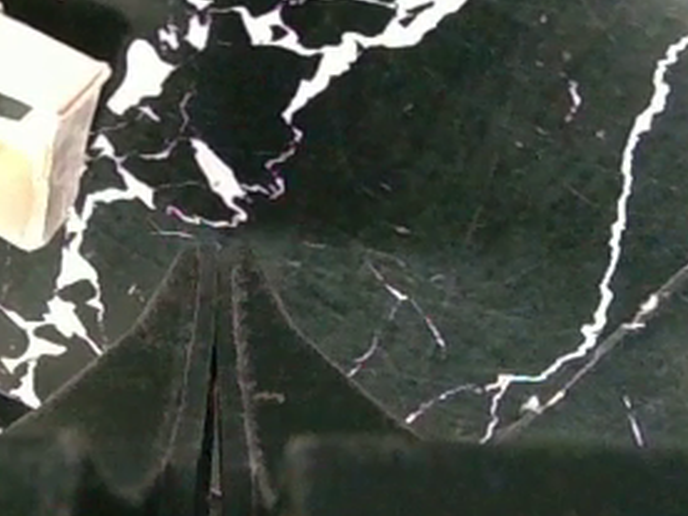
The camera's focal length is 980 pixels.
camera range to the point at (158, 250) - 16.7 cm.
camera range to the point at (681, 100) - 13.4 cm.
camera proximity the point at (639, 230) vs the point at (28, 56) - The point at (28, 56).
